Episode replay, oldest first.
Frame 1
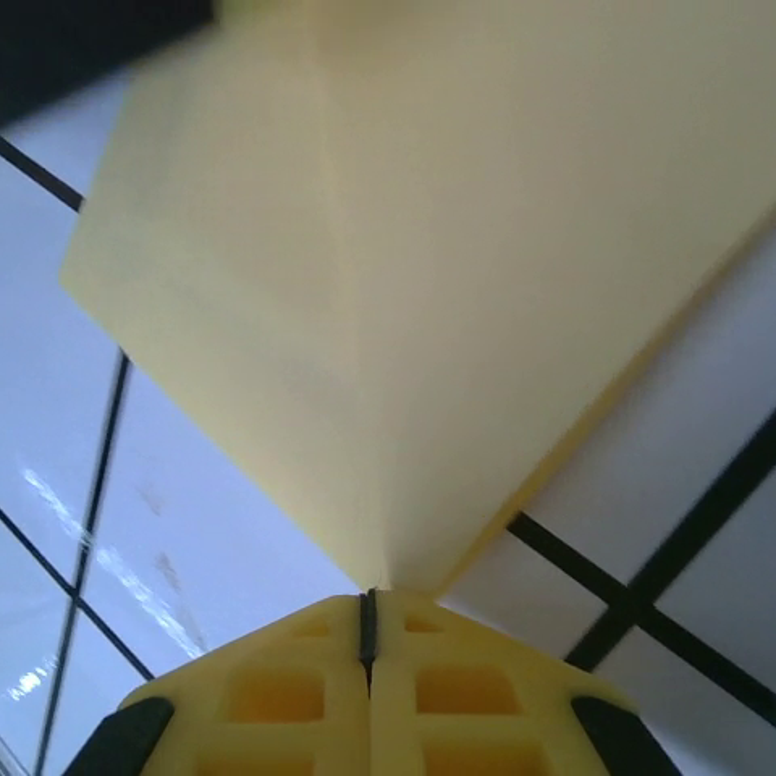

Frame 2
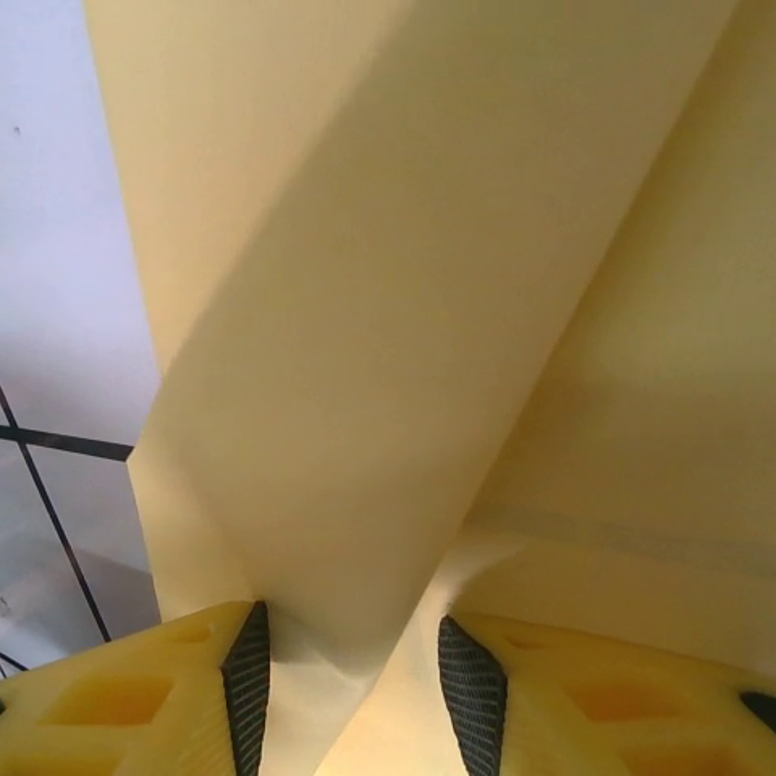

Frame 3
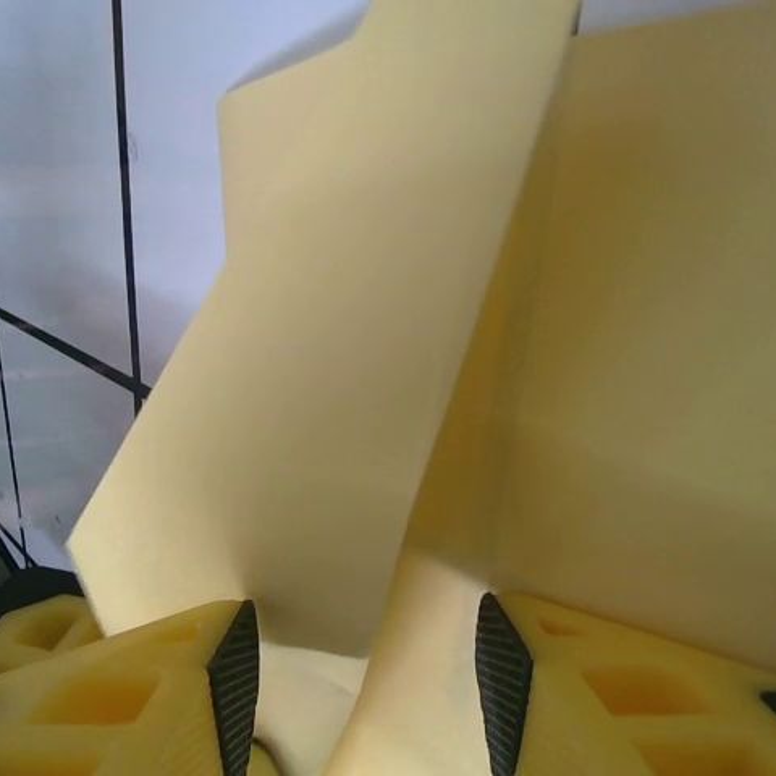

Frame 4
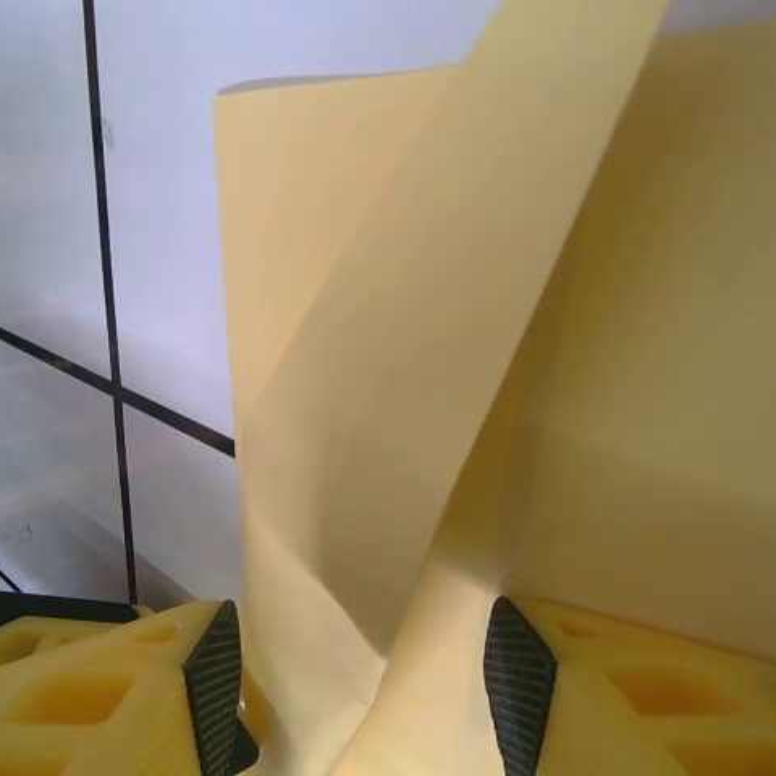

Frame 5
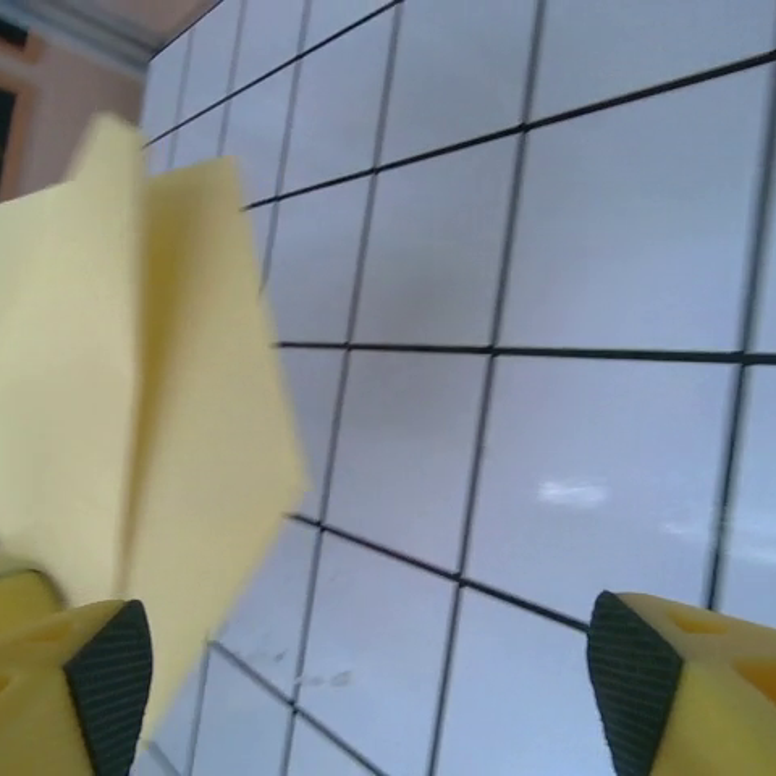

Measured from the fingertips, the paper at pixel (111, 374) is 10.8 cm away.
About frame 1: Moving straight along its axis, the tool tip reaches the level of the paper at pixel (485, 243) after 1.6 cm.
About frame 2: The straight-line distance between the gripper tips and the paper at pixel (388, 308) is 4.9 cm.
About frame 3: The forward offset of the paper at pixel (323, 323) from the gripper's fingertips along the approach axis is 2.2 cm.
